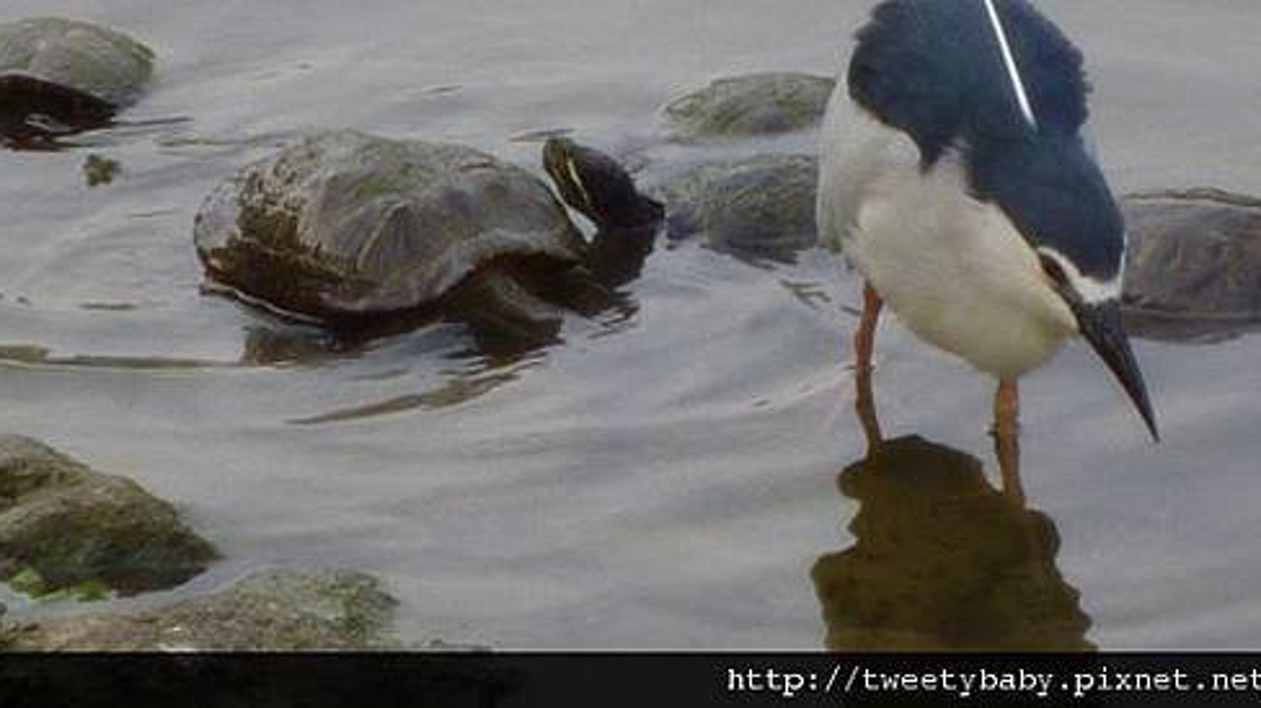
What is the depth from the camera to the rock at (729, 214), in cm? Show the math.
Opposite edges: (665, 207), (815, 207)
Physical size parallel to the image plane: about 34.8 cm
Size in the image = 815 - 665 = 150 px
Focal length: about 3250 px
Depth = focal length * physical size / size in the image = 3250 * 34.8 / 150 = 754.0 cm
